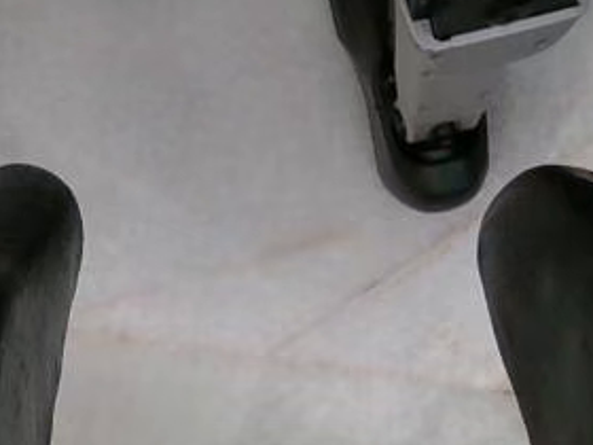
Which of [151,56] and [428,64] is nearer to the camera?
[428,64]

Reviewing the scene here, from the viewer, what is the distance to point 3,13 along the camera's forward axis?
0.462 metres

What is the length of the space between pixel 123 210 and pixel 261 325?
107mm

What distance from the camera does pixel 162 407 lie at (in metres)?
0.529

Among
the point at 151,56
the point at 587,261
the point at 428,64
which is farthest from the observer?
the point at 151,56

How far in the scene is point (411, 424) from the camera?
536 mm

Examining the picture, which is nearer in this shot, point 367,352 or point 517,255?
point 517,255

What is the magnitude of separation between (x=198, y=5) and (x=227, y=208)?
0.118 metres

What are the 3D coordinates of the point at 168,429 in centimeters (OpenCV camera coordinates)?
(-7.9, 12.9, 53.2)

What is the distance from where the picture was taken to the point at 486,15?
0.266 m

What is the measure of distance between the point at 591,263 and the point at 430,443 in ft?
1.564

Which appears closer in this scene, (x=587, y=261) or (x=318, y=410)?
(x=587, y=261)

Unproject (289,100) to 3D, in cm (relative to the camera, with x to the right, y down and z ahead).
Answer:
(-0.3, -6.9, 48.8)

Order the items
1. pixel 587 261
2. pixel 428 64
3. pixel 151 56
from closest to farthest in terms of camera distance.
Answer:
pixel 587 261 → pixel 428 64 → pixel 151 56

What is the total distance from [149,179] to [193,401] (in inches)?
5.57

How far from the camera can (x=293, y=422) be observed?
1.749 feet

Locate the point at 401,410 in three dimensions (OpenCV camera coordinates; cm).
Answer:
(6.4, 11.4, 53.3)

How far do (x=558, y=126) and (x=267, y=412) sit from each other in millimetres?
242

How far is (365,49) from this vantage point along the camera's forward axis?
0.460 m

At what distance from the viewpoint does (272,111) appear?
0.488 metres

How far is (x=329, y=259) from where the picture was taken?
511 millimetres

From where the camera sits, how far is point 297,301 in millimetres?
515

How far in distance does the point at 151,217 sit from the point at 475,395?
8.80 inches
